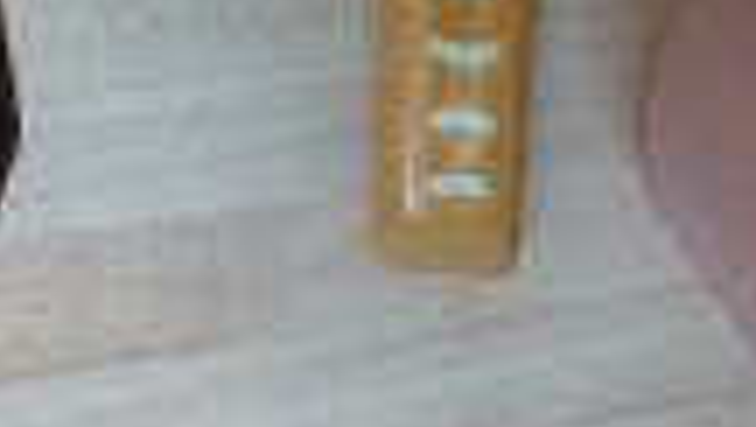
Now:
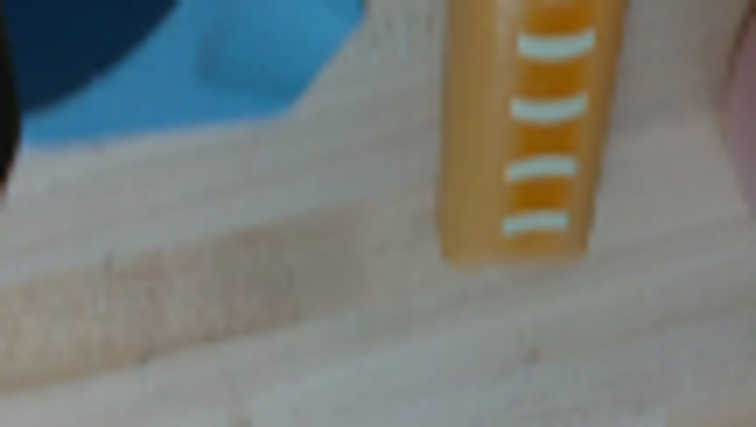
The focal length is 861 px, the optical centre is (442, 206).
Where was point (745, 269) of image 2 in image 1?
[688, 349]
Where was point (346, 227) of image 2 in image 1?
[281, 232]
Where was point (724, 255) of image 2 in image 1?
[665, 328]
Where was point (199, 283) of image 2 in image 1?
[132, 280]
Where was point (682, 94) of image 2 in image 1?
[605, 122]
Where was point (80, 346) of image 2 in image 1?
[5, 343]
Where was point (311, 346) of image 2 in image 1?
[239, 382]
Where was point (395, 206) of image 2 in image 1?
[330, 213]
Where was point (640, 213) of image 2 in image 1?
[574, 260]
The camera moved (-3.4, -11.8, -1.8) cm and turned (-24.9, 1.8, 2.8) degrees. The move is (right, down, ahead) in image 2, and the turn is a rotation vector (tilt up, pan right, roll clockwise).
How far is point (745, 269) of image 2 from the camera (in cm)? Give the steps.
In image 1: (688, 349)
Lens distortion: small, but non-square pixels can throw off triangulation
Depth by eye ≈ 31.8 cm
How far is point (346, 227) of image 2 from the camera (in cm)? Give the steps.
In image 1: (281, 232)
Lens distortion: small
Without the rotation = (281, 232) rotated by (24.9, -1.8, -2.8) degrees = (229, -154)
Shift in y = -154 - 227 = -381 px
Pixels from centre = -154 - 206 = -360 px
Depth = (focal length · move down - pixels from centre · move ahead) / shift = (861 · (-11.8) - (-360) · (-1.8)) / (-381) = (-10159.8 - 648) / (-381) = -10807.8 / (-381) = 28.4 cm
